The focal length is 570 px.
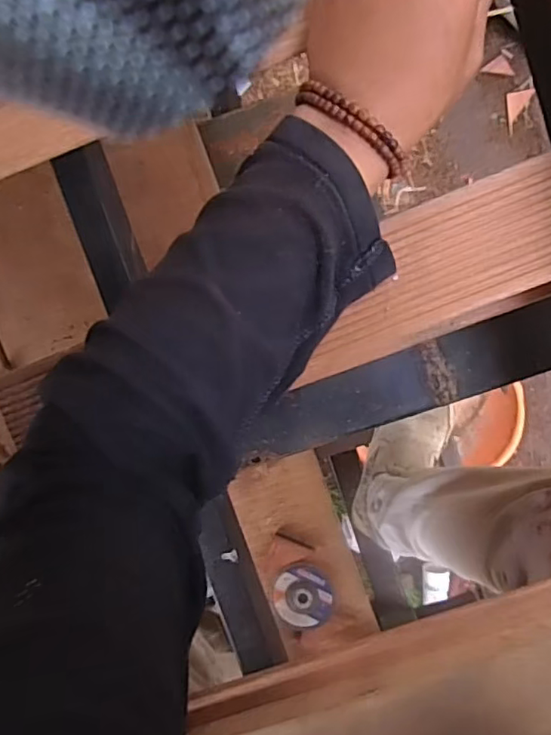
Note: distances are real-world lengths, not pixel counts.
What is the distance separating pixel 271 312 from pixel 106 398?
0.09 metres

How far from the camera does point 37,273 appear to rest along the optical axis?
0.83 m

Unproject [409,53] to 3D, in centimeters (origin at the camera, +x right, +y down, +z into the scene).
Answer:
(6.0, -13.9, 25.3)

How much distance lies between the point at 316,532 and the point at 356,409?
45.8cm

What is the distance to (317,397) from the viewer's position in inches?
17.01

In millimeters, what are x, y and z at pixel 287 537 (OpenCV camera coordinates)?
(18, 252, 840)

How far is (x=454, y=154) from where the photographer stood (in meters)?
1.48

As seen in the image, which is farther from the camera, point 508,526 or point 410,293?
point 508,526

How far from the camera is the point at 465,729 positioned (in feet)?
1.07

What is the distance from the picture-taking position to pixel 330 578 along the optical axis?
84.0cm

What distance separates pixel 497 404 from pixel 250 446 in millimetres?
1156

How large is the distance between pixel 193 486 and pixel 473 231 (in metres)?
0.21

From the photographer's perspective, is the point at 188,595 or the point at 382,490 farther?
the point at 382,490

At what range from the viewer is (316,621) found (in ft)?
2.75

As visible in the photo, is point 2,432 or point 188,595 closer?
point 188,595

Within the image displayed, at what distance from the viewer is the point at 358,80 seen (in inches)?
10.31

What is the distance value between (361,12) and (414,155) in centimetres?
126.2

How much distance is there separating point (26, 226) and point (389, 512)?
2.077 ft

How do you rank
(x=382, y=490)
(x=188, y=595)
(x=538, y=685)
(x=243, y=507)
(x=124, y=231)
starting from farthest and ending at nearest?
(x=243, y=507) > (x=382, y=490) > (x=124, y=231) > (x=538, y=685) > (x=188, y=595)

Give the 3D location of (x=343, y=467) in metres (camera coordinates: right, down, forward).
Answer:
(0.108, 0.160, 0.910)

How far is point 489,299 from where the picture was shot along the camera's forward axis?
330 mm

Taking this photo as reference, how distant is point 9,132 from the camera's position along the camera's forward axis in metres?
0.31

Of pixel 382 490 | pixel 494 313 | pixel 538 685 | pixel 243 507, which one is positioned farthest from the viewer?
pixel 243 507
